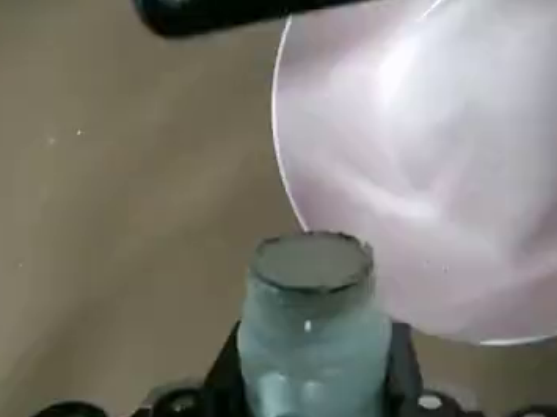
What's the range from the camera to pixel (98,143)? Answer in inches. 16.7 inches
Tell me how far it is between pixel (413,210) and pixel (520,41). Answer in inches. 2.7 inches
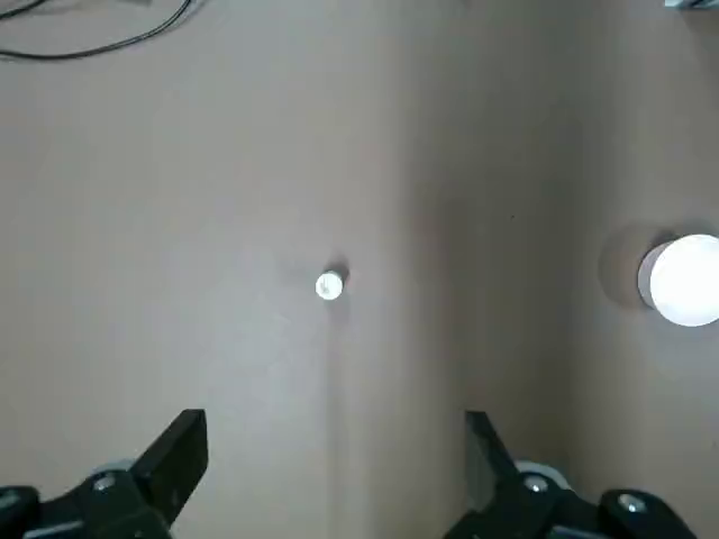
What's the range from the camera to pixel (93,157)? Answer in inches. 22.7 inches
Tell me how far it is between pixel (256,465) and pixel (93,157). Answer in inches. 19.0 inches
